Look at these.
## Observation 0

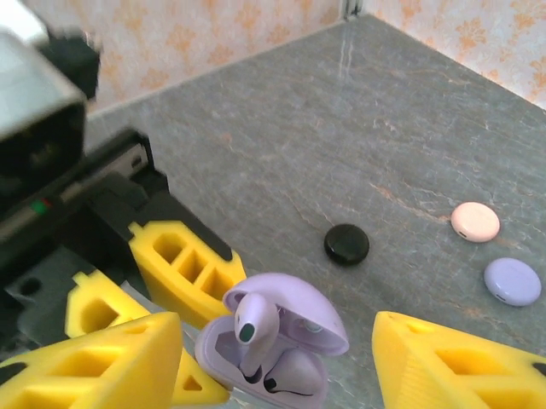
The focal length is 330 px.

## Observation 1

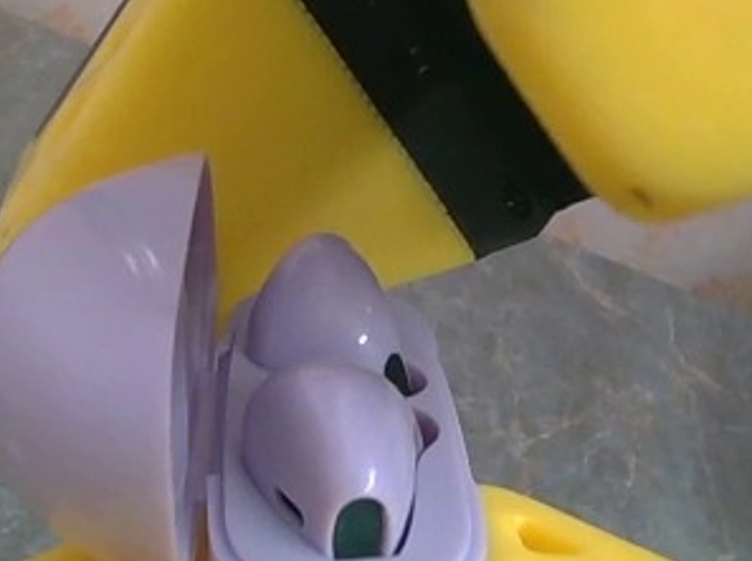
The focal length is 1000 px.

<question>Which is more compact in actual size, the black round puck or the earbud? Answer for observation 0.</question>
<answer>earbud</answer>
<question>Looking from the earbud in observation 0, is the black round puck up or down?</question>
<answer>up</answer>
